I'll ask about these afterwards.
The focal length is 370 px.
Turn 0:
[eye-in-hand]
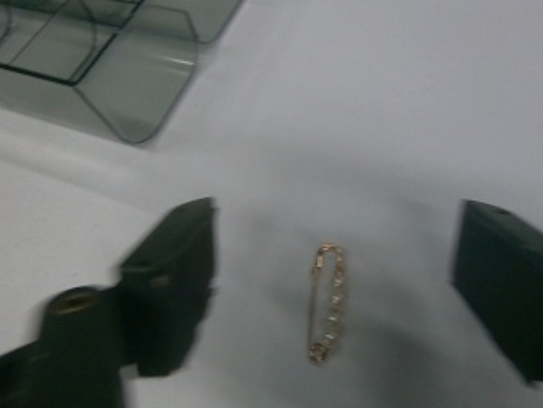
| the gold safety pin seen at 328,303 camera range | 5 inches |
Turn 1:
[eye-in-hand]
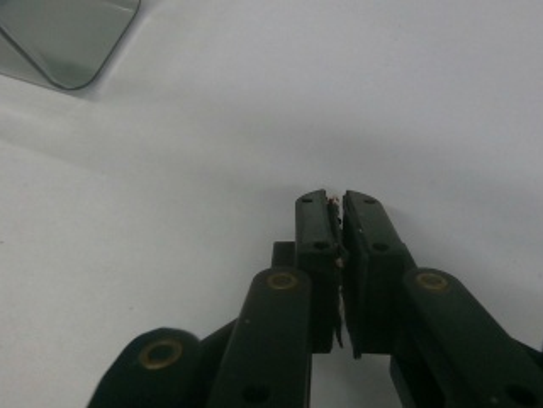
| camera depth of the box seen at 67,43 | 5 inches |
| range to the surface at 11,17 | 4 inches |
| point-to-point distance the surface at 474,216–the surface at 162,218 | 4 inches |
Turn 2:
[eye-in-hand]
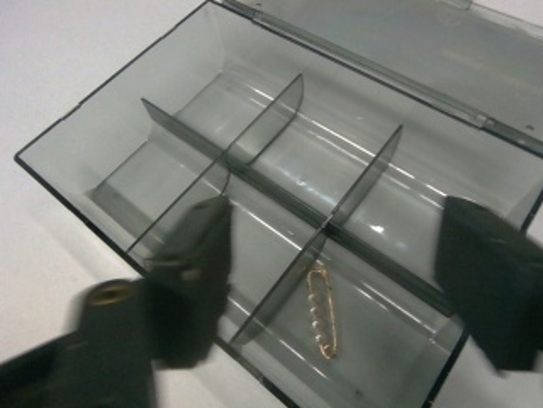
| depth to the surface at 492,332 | 3 inches |
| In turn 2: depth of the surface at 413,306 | 6 inches |
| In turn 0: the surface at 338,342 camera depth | 5 inches |
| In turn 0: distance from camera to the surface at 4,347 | 5 inches |
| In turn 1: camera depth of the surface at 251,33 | 6 inches |
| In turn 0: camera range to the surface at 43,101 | 6 inches |
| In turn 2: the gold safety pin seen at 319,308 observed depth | 6 inches |
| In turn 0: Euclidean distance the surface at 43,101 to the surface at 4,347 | 4 inches |
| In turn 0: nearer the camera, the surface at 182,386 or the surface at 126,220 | the surface at 182,386 |
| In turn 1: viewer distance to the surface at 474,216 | 5 inches |
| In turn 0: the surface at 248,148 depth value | 6 inches |
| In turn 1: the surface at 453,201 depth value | 5 inches |
